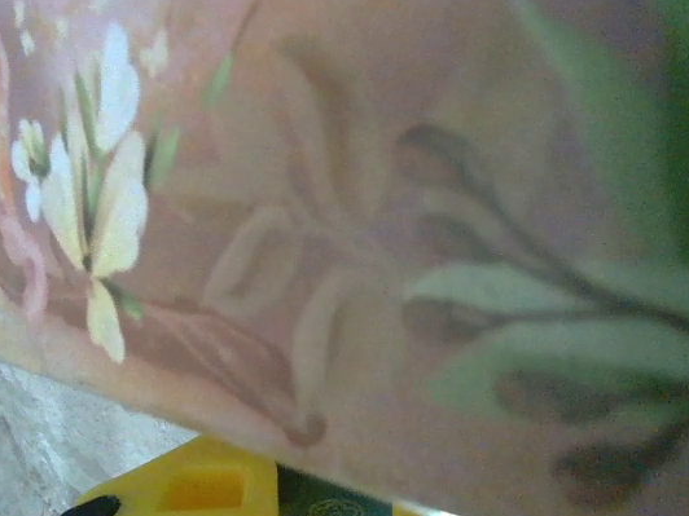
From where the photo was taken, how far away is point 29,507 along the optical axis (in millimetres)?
384

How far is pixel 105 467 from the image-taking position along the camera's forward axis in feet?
0.90

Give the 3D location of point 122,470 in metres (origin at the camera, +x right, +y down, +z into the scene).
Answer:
(-0.116, 0.111, 0.262)

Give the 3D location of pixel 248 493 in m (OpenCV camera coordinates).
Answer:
(-0.013, 0.031, 0.066)

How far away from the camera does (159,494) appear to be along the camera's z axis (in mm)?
64

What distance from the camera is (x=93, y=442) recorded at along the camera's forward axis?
281 mm

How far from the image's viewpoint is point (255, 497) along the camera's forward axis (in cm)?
6.5

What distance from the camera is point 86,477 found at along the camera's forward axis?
298mm

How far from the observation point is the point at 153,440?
0.23 m

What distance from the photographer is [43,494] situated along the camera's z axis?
35.8 cm

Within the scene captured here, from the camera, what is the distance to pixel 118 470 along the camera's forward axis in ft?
0.87

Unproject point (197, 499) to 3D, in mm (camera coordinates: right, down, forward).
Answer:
(-19, 32, 66)
